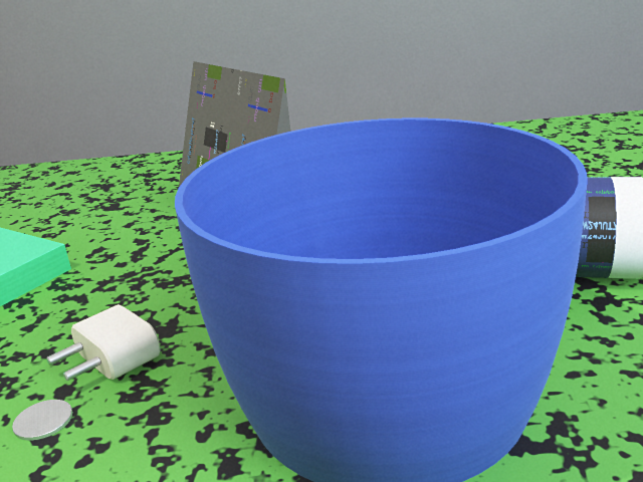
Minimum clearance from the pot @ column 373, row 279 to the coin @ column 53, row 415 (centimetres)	7.6 centimeters
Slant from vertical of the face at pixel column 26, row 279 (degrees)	0 deg
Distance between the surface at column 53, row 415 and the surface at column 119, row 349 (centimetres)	3.9 centimeters
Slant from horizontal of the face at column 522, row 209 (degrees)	86 deg
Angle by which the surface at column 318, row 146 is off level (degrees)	90 deg
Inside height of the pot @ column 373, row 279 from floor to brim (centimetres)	9.2 centimeters
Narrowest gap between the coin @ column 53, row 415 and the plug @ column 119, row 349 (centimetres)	0.9 centimeters
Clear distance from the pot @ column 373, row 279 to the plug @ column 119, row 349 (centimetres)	4.8 centimeters
